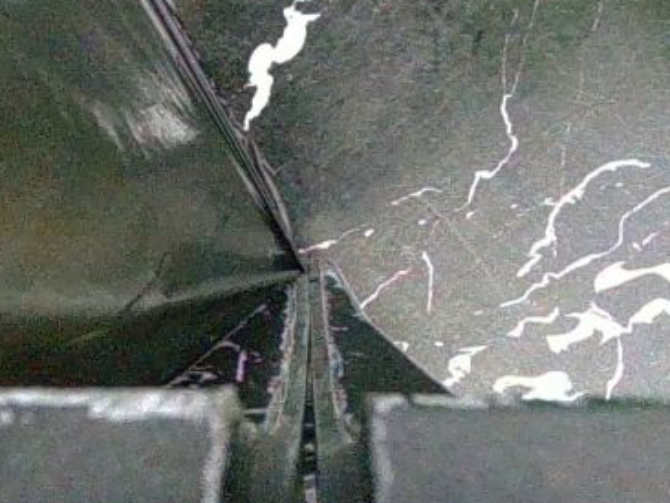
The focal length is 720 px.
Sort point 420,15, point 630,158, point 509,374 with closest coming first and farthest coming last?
point 420,15 → point 630,158 → point 509,374

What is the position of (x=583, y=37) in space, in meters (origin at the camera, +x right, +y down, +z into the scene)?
(0.055, -0.048, 0.156)

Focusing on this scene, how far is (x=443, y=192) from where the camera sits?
0.169m

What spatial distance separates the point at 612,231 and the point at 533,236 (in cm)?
2.0

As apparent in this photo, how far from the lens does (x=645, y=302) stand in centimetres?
18.8

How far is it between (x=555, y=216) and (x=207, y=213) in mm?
86

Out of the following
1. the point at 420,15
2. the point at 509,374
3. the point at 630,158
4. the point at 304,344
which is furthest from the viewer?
the point at 509,374

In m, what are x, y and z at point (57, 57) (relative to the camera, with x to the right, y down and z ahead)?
(-0.066, -0.046, 0.165)

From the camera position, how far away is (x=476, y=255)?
0.177 metres

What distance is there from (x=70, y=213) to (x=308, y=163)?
0.063m

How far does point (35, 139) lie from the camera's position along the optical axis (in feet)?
0.559

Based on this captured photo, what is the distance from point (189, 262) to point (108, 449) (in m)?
0.154

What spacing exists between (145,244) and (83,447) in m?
0.153

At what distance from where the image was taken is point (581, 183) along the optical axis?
6.76 inches

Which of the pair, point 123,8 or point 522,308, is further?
point 522,308

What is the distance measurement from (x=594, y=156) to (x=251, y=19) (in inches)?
3.38

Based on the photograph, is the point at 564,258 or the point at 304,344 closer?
the point at 304,344

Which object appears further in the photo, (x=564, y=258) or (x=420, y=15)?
(x=564, y=258)

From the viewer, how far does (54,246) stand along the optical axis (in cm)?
17.8

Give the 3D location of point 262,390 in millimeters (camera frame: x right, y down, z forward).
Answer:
(-8, 16, 84)

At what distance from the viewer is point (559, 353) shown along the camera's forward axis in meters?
0.192

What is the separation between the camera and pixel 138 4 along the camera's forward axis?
0.161 meters

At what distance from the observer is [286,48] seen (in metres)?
0.150
